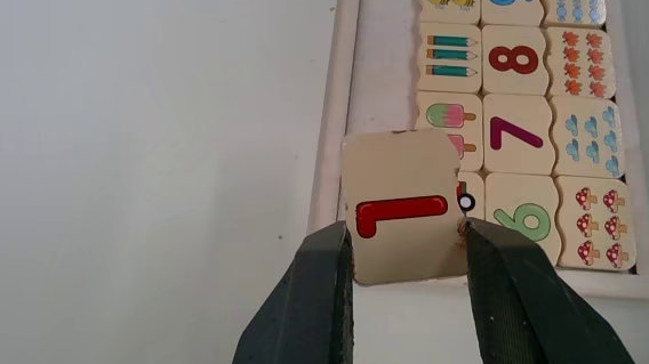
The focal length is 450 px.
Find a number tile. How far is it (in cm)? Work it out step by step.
Pixel: (519, 147)
Edge pixels: (485, 134), (549, 134)
Size in the image = 549 − 485 = 64 px
Physical size ≈ 2.6 cm
Depth = focal length × physical size ÷ size in the image = 450 × 2.6 ÷ 64 = 18.3 cm
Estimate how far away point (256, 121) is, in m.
0.190
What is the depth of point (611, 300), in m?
0.163
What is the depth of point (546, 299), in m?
0.068
